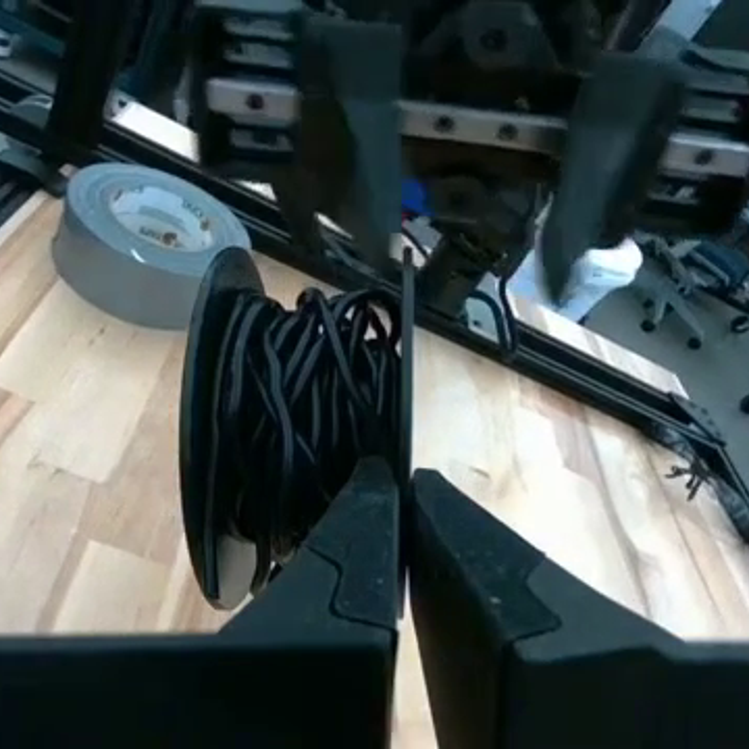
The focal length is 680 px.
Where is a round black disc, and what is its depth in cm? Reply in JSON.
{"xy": [221, 552], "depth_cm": 12.9}
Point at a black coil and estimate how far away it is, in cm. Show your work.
Position in the image: (308, 417)
Edge pixels: (217, 430), (400, 430)
Span in the image = 400 − 217 = 183 px
True span ≈ 3.4 cm
Depth = focal length × true span / span in the image = 680 × 3.4 / 183 = 12.6 cm
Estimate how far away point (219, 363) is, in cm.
12.7
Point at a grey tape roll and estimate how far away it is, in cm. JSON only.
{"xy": [134, 252], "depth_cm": 43.6}
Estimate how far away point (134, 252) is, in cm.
43.6
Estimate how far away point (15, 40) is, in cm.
225.5
